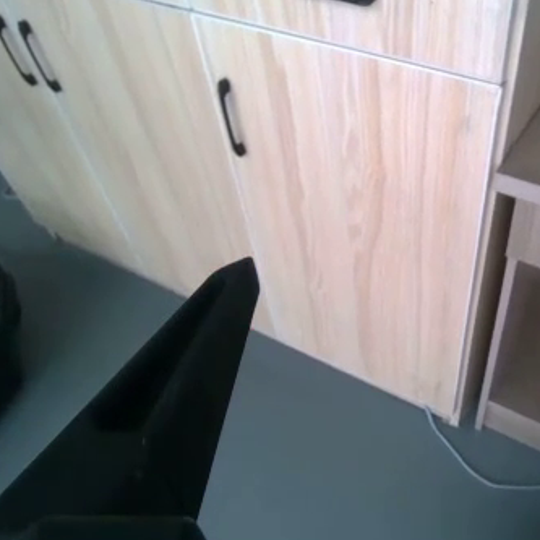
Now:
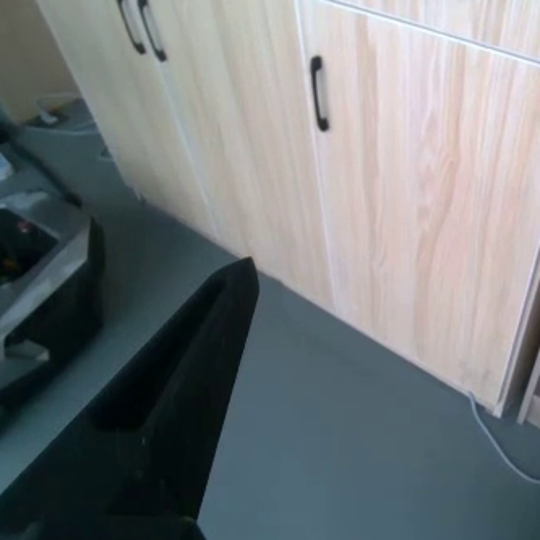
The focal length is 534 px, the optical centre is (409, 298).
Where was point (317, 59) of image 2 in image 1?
[224, 82]
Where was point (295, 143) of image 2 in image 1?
[213, 169]
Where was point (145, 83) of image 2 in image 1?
[41, 115]
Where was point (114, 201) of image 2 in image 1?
[25, 243]
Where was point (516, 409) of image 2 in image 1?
[472, 416]
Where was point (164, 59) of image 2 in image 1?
[59, 89]
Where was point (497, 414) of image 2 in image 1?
[454, 423]
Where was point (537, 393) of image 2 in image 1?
[491, 398]
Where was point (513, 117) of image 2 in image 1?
[434, 130]
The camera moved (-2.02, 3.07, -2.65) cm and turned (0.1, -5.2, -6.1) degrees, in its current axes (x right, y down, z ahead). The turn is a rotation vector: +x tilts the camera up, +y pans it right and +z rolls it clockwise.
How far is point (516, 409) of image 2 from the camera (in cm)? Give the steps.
In image 1: (472, 416)
Lens distortion: small
Without the rotation = (472, 416) rotated by (-0.1, 5.2, 6.1) degrees = (509, 427)
Disparity in y = 427 - 409 = 18 px
Pixels from centre = 427 - 298 = 129 px
Depth = (focal length * move down - pixels from centre * move ahead) / disparity = (534 * 3.07 - 129 * (-2.65)) / 18 = (1639.38 - (-341.85)) / 18 = 1981.23 / 18 = 110.1 cm
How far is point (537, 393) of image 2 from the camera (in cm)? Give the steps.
In image 1: (491, 398)
Lens distortion: small
Without the rotation = (491, 398) rotated by (-0.1, 5.2, 6.1) degrees = (530, 412)
Disparity in y = 412 - 393 = 19 px
Pixels from centre = 412 - 298 = 114 px
Depth = (focal length * move down - pixels from centre * move ahead) / disparity = (534 * 3.07 - 114 * (-2.65)) / 19 = (1639.38 - (-302.1)) / 19 = 1941.48 / 19 = 102.2 cm
